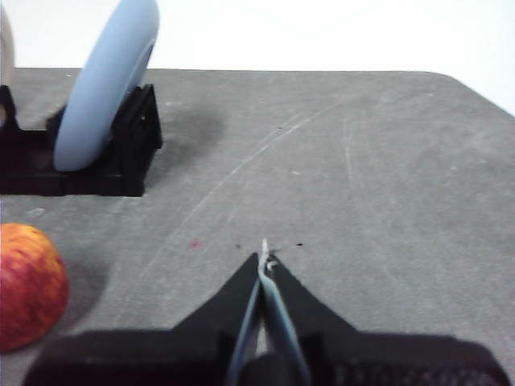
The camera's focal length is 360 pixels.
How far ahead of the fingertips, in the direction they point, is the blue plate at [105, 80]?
about 175 mm

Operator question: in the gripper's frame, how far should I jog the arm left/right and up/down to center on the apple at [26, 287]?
left: 135 mm; down: 54 mm

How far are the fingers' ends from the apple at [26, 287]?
about 157 mm

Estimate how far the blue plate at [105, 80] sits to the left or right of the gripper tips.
left: 121 mm

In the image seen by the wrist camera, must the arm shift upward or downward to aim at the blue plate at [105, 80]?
up

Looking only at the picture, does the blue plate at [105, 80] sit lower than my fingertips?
no

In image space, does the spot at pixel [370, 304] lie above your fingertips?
no

